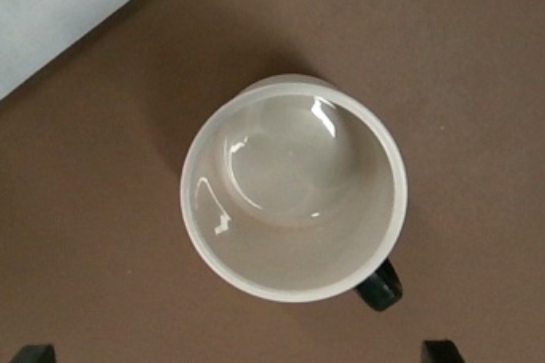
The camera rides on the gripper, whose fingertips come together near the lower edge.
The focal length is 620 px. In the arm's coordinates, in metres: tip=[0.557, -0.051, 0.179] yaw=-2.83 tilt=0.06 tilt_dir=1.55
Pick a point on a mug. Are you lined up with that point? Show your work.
Mug: pixel (293, 187)
Where the gripper would land: (264, 180)
Gap right in the picture ~ 0.016 m
Gap up in the picture ~ -0.004 m
Picture right, in the arm's axes = (cos(yaw), sin(yaw)) = (cos(-2.83), sin(-2.83)) = (-0.952, -0.307)
Picture up, in the arm's axes = (-sin(yaw), cos(yaw)) = (0.307, -0.952)
Move = gap right * picture right + gap up * picture up = 0.016 * (-0.952, -0.307) + (-0.004) * (0.307, -0.952) = (-0.016, -0.001) m
Target = tip + move = (0.557, -0.051) + (-0.016, -0.001) = (0.541, -0.052) m
Length of the move = sqrt((-0.016)**2 + (-0.001)**2) = 0.016 m
Lined up (within 0.02 m)? 0.016 < 0.02, so yes
